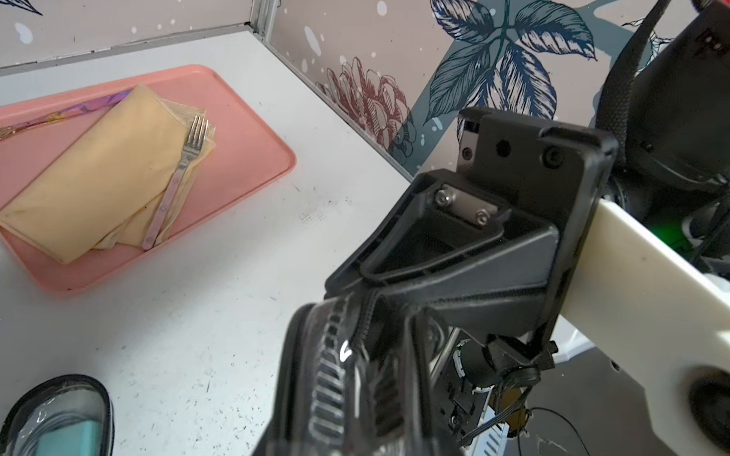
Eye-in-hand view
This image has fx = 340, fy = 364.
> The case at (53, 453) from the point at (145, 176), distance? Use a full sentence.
As the crow flies, the case at (53, 453) to the point at (145, 176) is 30 centimetres.
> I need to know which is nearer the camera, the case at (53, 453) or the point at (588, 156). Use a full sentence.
Of the point at (588, 156) and the case at (53, 453), the one nearer the lens is the point at (588, 156).
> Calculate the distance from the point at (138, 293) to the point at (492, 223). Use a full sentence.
A straight line from the point at (138, 293) to the point at (492, 223) would be 41 centimetres long.
